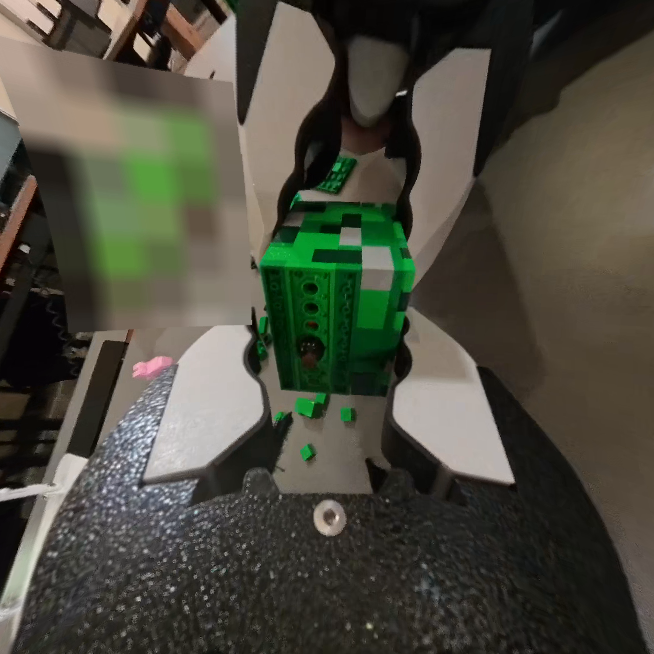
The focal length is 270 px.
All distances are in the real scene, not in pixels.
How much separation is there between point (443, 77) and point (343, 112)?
5.8 cm

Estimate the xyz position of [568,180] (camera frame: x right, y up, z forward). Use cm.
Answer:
(12.6, 7.7, 14.4)

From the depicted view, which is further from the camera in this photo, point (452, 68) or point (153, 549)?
point (452, 68)

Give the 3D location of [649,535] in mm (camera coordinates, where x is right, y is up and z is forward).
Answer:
(115, -75, 98)

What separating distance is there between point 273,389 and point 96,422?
36.1 cm

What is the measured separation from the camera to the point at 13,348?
4.299ft

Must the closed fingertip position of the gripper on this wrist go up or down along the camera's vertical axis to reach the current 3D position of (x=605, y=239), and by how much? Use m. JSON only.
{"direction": "up", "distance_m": 0.032}

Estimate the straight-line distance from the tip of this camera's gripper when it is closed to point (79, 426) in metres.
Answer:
0.518

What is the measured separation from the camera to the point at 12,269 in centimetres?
125.0

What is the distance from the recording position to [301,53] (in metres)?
0.098

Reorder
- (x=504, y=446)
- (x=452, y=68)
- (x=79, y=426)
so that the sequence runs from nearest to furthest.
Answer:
(x=504, y=446)
(x=452, y=68)
(x=79, y=426)

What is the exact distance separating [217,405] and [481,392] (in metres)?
0.075

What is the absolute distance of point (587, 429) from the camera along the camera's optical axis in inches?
4.52

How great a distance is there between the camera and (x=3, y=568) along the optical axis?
133.7 cm

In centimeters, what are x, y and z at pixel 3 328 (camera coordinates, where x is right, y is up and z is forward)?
(-135.1, -0.8, 114.8)

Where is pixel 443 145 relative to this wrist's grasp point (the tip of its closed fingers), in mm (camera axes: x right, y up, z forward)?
(43, 59, -41)

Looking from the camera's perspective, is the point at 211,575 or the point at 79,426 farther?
the point at 79,426

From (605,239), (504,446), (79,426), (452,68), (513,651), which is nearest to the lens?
(513,651)

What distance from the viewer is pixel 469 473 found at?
60 mm

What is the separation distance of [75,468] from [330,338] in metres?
0.504

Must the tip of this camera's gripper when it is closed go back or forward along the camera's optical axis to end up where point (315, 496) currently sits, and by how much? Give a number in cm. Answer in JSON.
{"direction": "back", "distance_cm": 9.2}

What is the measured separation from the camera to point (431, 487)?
2.61 inches

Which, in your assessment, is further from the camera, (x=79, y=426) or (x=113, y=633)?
(x=79, y=426)

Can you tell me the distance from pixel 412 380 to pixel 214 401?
5.8cm

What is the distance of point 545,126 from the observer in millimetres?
157

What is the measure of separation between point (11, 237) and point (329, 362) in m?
1.730

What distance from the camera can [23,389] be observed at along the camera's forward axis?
2835mm
